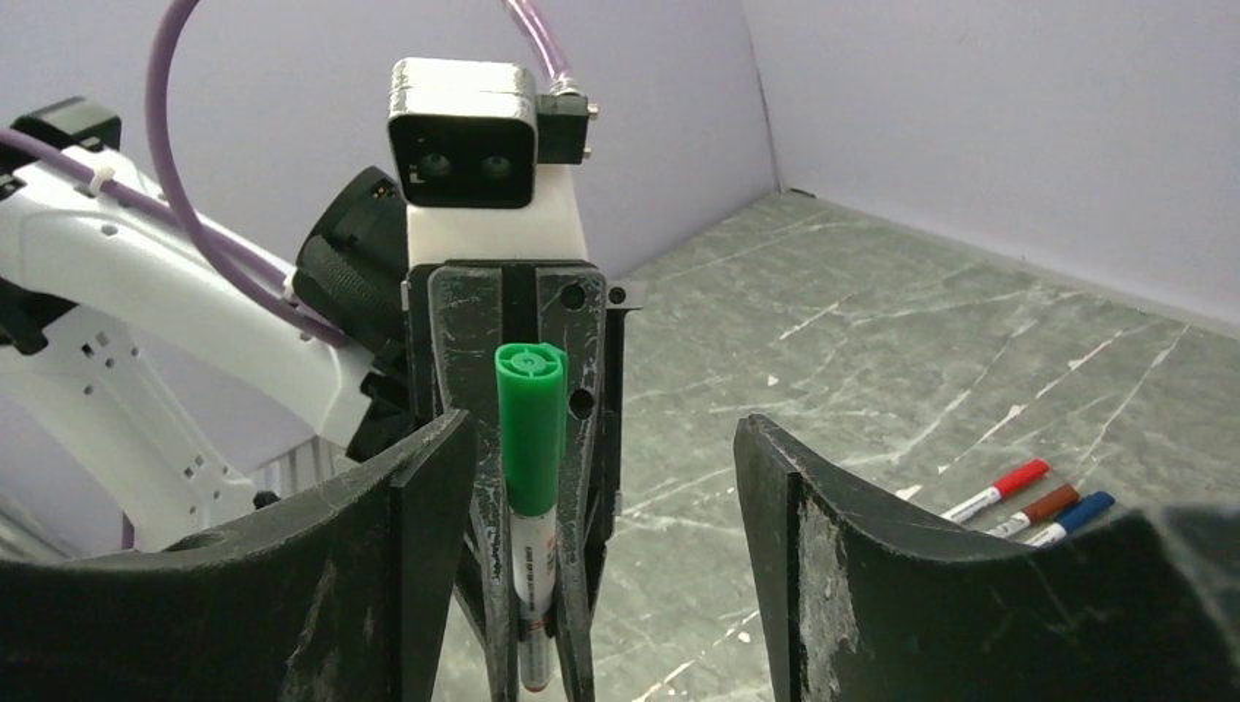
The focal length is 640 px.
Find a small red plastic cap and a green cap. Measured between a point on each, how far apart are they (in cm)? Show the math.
Small red plastic cap: at (1036, 468), depth ≈ 45.0 cm
Green cap: at (531, 364), depth ≈ 11.1 cm
Difference in the image plane ≈ 31.8 cm
Depth difference = 45.0 - 11.1 = 33.9 cm
Total distance = √(difference in the image plane² + depth difference²) = √(31.8² + 33.9²) = 46.5 cm
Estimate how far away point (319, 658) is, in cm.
7.4
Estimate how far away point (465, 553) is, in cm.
18.3
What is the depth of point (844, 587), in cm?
7.4
